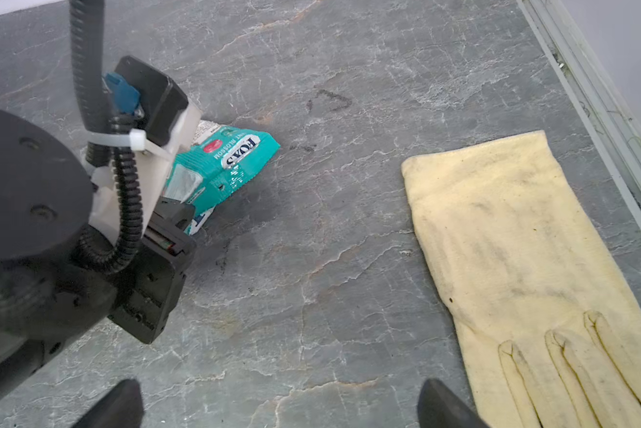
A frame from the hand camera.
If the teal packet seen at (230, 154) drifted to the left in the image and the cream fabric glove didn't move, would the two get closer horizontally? no
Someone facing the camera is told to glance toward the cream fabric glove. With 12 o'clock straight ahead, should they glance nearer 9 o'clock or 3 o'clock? 9 o'clock
